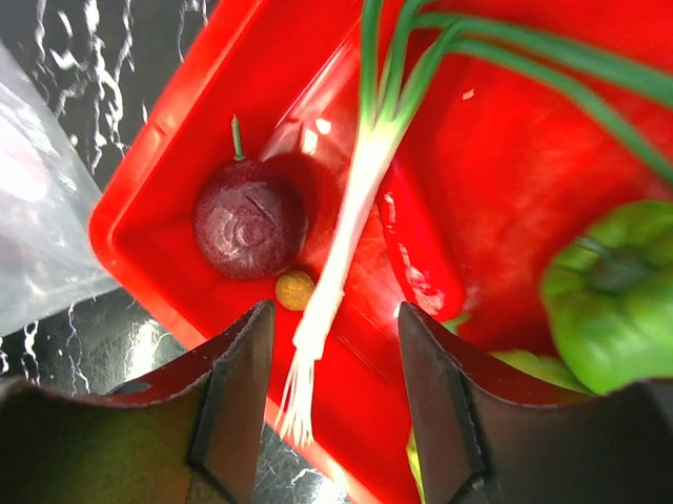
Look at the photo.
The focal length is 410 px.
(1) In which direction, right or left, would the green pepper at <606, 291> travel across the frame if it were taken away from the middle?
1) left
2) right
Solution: 2
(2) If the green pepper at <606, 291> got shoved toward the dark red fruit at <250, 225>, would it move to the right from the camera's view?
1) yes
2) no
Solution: 2
